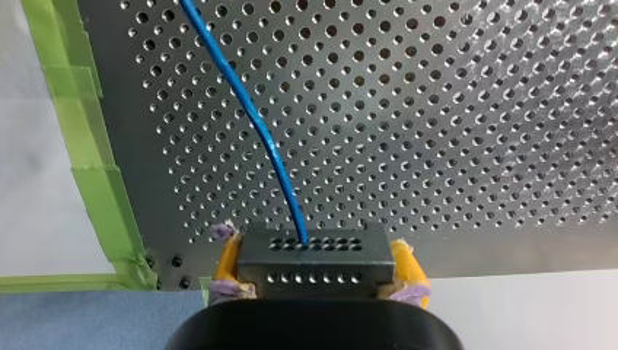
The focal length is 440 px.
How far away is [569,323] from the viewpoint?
0.50m

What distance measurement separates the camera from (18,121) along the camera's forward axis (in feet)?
1.24

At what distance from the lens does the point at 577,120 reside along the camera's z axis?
14.49 inches

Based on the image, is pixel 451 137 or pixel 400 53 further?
pixel 451 137

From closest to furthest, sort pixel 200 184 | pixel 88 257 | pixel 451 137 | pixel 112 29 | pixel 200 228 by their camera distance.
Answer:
1. pixel 112 29
2. pixel 451 137
3. pixel 200 184
4. pixel 200 228
5. pixel 88 257

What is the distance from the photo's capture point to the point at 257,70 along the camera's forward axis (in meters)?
0.35

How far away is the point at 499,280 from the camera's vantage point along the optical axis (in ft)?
1.53

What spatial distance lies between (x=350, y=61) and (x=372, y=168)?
98 mm

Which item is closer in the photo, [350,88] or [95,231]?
[350,88]

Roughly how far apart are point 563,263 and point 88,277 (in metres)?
0.50

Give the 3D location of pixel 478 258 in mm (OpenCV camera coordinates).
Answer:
(171, 73, 449)

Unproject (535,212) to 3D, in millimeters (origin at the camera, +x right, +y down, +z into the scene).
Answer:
(214, 24, 419)

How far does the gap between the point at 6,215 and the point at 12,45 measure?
175 millimetres

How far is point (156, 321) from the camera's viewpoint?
592mm

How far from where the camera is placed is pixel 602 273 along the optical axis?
457mm

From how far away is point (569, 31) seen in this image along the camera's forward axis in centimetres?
33.1

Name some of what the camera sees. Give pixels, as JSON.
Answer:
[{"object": "blue cable", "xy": [249, 105]}, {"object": "black connector", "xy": [312, 253]}]

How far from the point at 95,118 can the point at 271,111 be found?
5.89 inches
